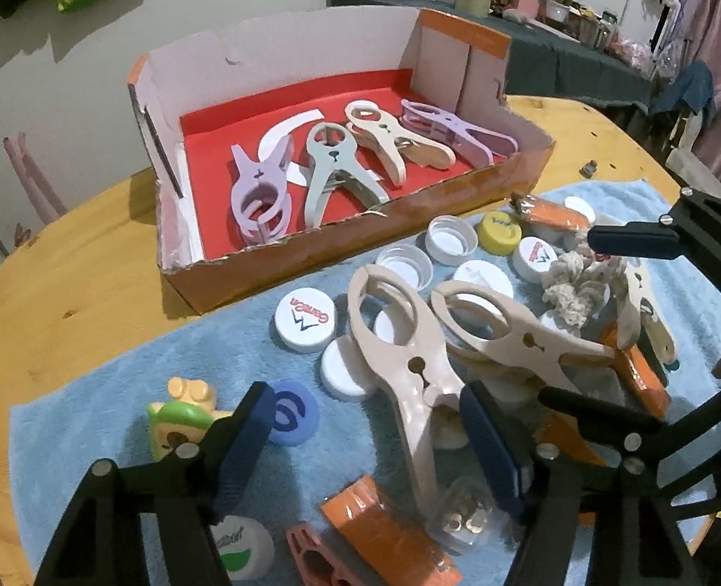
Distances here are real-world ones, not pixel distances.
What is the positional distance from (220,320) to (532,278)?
0.609 ft

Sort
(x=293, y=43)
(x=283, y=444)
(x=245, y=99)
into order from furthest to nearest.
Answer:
(x=245, y=99), (x=293, y=43), (x=283, y=444)

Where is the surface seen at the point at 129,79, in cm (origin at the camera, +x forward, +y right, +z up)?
(12.4, -13.6, 12.7)

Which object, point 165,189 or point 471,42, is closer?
point 165,189

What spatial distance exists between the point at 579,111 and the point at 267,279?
1.781 ft

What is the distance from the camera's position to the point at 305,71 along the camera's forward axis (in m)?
0.265

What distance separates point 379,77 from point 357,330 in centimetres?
30.1

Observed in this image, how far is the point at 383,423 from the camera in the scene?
0.472 ft

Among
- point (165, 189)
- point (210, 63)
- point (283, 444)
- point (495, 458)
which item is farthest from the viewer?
point (210, 63)

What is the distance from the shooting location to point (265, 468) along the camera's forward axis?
0.130 m

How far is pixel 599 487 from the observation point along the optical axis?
0.180ft

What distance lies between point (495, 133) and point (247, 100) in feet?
0.748

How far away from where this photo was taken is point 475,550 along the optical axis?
0.352ft

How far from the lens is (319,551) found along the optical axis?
102 millimetres

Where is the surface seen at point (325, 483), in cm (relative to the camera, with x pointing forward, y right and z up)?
(12.8, -1.6, -8.5)

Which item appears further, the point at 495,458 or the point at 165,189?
the point at 165,189

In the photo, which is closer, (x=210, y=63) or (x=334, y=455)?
(x=334, y=455)

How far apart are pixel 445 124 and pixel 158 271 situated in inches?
9.70

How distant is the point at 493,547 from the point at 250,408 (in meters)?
0.129

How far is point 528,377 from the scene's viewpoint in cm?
13.5

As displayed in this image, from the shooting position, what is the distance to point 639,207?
24.3cm

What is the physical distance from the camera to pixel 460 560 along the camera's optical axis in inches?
4.20

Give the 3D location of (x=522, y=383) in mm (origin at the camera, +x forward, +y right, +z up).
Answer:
(140, 79, -43)
